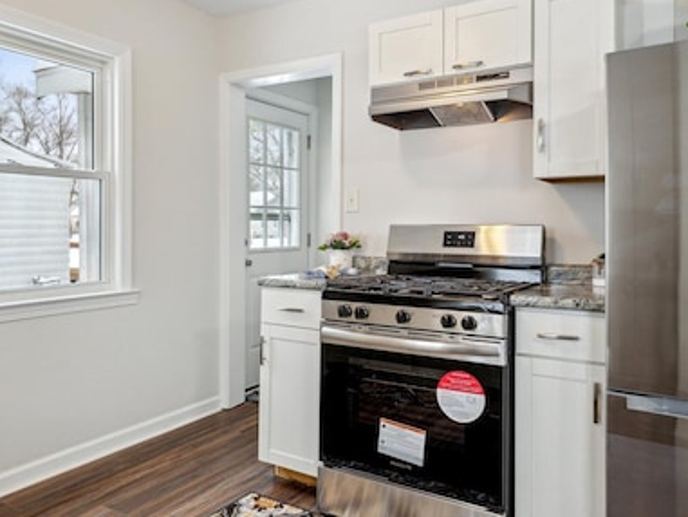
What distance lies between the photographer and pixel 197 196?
3.52m

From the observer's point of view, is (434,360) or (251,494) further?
(251,494)

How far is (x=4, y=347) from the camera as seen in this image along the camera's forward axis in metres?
2.61

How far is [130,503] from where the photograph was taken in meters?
2.50

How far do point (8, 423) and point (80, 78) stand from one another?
175 centimetres

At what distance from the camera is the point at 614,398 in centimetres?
162

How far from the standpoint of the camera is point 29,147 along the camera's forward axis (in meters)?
2.74

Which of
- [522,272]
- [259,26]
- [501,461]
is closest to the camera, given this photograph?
[501,461]

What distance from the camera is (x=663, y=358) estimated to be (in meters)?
1.53

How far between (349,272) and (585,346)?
1399 mm

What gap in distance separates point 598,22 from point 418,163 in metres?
1.11

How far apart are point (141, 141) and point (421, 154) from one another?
1.59m

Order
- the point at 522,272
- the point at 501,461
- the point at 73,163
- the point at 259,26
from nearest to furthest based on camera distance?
the point at 501,461, the point at 522,272, the point at 73,163, the point at 259,26

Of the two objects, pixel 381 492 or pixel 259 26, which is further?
pixel 259 26

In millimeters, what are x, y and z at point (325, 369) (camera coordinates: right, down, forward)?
(-71, 463, 2334)

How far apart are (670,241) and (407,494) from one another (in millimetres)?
1319

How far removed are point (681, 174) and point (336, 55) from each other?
2.14 m

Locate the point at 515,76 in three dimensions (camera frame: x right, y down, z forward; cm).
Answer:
(71, -75, 221)

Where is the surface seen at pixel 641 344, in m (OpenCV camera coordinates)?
(0.87, 0.25, 1.56)

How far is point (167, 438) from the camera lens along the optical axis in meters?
3.25

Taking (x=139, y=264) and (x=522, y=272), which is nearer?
(x=522, y=272)

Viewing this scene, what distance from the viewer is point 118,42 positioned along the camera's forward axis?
3.03 m

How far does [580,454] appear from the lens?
185cm
